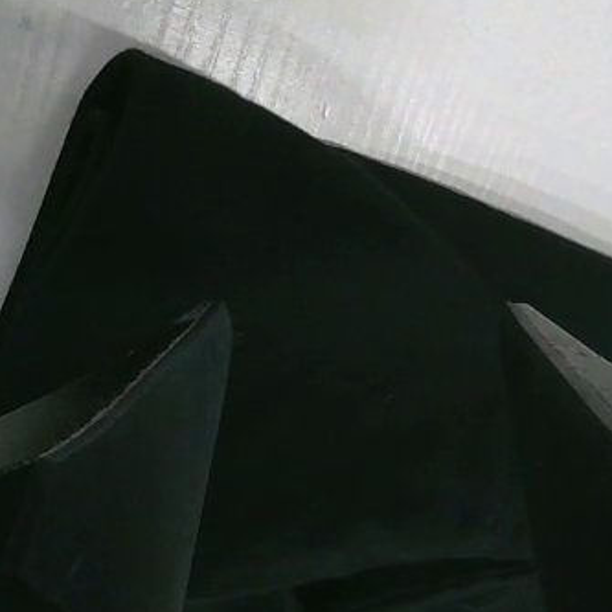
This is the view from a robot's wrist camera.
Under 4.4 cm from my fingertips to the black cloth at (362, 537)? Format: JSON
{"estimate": false}

